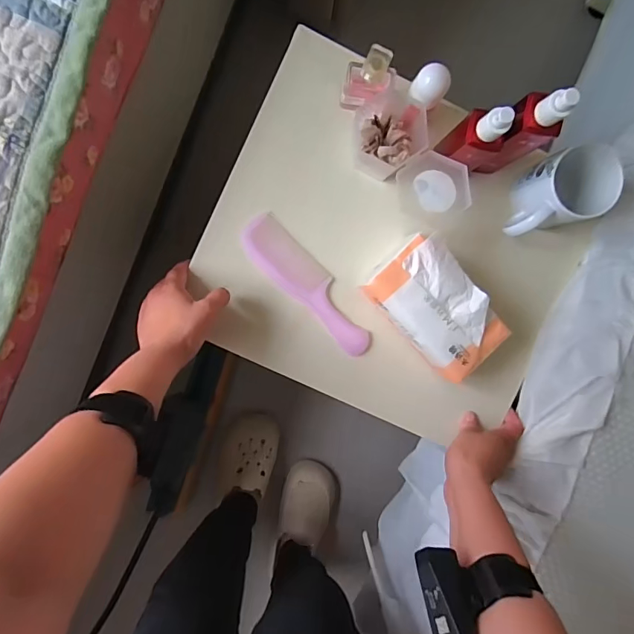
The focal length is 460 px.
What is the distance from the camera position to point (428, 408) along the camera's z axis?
0.61m

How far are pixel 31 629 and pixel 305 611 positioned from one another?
16.08 inches

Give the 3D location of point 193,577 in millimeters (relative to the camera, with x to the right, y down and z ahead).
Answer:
(-167, 350, 612)

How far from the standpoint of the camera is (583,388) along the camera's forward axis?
1.857 ft

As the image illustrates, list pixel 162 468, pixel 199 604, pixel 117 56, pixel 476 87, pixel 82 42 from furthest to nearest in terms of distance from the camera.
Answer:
pixel 476 87
pixel 162 468
pixel 199 604
pixel 117 56
pixel 82 42

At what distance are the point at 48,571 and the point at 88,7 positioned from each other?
0.46m

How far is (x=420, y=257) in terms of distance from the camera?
50.2 cm

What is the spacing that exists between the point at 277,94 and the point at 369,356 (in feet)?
1.11

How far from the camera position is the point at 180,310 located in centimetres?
48.0

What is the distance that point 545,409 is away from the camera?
576 millimetres

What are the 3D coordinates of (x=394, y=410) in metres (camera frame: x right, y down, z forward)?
(0.101, 0.122, 0.593)

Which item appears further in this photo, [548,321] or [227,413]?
[227,413]

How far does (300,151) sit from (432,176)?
166mm

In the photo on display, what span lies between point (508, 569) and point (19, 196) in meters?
0.56

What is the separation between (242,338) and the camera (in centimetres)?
55.7

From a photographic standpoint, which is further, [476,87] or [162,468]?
[476,87]

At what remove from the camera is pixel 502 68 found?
1.19m

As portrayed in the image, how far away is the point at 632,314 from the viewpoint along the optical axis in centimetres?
56.7

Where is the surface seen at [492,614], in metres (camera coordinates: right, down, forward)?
(0.142, 0.241, 0.369)

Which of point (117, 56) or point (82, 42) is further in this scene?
point (117, 56)

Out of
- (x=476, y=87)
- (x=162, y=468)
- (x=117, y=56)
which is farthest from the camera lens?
(x=476, y=87)

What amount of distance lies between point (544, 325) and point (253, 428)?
24.61 inches

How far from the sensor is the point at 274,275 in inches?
22.15
